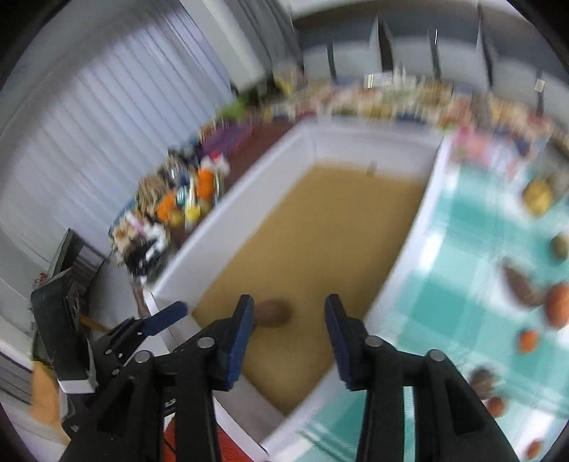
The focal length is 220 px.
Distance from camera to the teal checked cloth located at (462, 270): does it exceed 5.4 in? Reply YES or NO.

YES

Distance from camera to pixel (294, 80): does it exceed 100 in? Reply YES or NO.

NO

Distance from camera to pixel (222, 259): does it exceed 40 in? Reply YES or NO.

NO

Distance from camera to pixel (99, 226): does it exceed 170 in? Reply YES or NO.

NO

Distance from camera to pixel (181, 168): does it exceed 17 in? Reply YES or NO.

YES

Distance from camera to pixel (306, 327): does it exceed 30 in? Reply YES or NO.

NO

